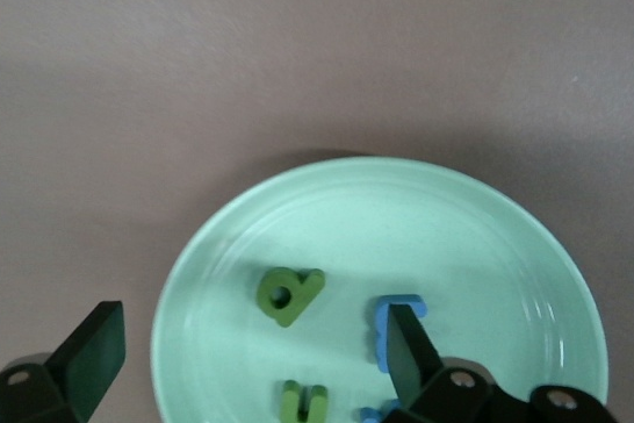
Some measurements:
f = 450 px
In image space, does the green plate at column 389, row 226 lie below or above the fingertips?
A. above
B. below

A

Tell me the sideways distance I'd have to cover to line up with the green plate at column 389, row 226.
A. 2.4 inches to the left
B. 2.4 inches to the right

B

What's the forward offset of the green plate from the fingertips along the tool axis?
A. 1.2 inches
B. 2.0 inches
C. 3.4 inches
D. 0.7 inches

B

